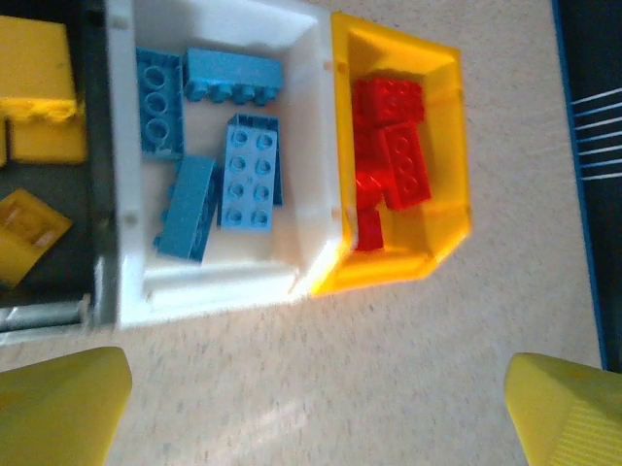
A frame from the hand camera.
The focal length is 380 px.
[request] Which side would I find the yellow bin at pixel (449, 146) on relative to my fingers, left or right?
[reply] right
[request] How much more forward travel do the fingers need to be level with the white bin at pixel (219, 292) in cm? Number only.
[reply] 11.7
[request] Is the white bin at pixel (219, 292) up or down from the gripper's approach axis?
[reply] down
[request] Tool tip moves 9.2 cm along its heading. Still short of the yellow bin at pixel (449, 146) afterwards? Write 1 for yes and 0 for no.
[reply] 1
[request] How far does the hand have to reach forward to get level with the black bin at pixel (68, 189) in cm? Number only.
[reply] 13.7
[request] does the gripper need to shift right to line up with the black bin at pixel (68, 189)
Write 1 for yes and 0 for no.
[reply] 0
